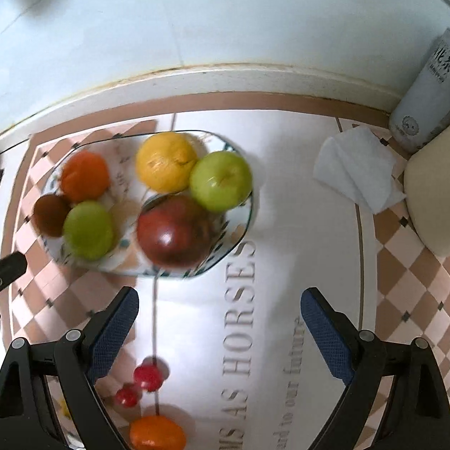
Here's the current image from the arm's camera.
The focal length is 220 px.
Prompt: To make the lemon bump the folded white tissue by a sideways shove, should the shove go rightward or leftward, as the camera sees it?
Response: rightward

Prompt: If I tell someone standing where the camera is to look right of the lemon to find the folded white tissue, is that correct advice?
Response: yes

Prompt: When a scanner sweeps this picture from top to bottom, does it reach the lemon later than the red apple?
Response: no

